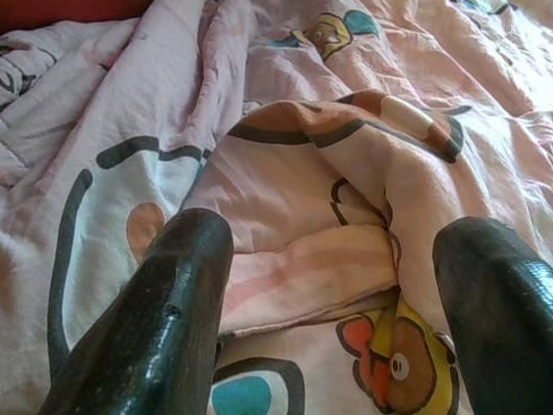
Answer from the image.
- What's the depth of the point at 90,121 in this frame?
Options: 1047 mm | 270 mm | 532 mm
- 270 mm
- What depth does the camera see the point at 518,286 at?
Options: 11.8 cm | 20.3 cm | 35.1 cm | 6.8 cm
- 6.8 cm
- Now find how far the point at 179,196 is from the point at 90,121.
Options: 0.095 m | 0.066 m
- 0.066 m
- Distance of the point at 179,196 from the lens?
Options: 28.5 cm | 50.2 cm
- 28.5 cm
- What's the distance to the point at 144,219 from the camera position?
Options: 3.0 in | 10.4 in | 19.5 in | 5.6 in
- 10.4 in
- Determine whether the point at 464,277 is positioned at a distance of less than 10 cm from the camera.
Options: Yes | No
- Yes
